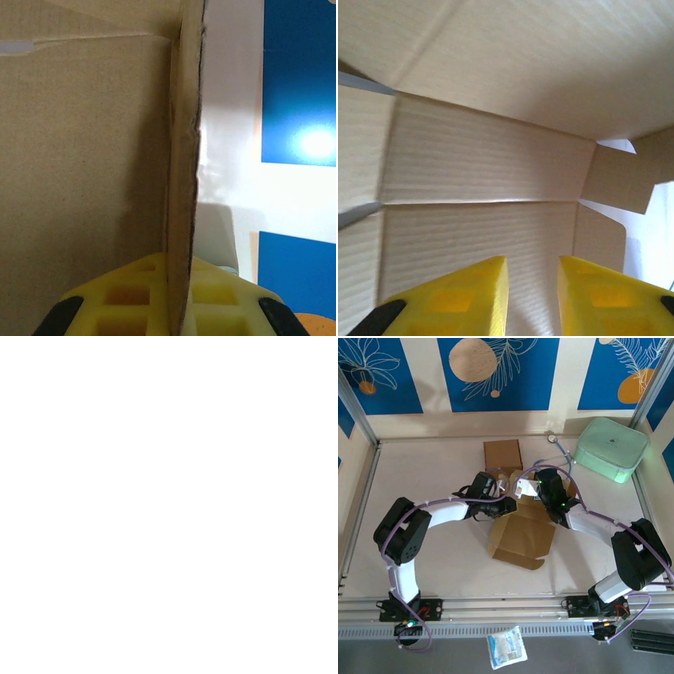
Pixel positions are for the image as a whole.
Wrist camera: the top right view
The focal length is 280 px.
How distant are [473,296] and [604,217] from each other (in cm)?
22.2

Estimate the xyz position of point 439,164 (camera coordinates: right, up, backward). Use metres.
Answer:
(-0.032, 0.002, -0.138)

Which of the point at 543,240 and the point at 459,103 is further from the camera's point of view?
the point at 543,240

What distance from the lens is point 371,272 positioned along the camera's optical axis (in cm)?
11.9

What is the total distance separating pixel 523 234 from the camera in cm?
18.3

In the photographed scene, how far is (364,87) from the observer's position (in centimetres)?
11.3

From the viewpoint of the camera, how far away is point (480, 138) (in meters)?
0.154

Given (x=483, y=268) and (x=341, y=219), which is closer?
(x=483, y=268)

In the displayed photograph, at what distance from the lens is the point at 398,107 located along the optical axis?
4.82 inches

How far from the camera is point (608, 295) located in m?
0.069

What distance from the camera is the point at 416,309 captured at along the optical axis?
62 millimetres

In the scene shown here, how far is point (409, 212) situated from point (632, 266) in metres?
0.296

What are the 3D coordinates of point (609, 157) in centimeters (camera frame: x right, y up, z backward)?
(9.2, 1.0, -23.7)

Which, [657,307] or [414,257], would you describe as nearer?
[657,307]

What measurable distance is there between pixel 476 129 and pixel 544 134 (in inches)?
2.29

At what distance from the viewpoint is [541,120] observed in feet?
0.590

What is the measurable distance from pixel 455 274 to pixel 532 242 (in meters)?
0.119
